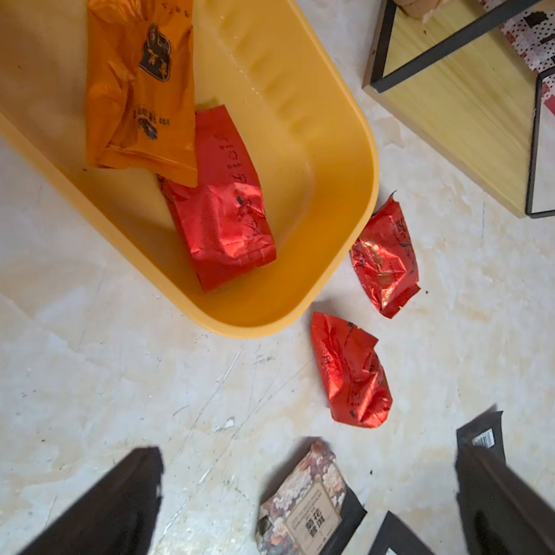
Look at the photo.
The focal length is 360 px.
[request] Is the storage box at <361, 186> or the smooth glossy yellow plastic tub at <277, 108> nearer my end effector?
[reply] The storage box.
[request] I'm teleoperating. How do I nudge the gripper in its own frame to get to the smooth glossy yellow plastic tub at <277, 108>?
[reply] Left by 21 mm / up by 60 mm / forward by 223 mm.
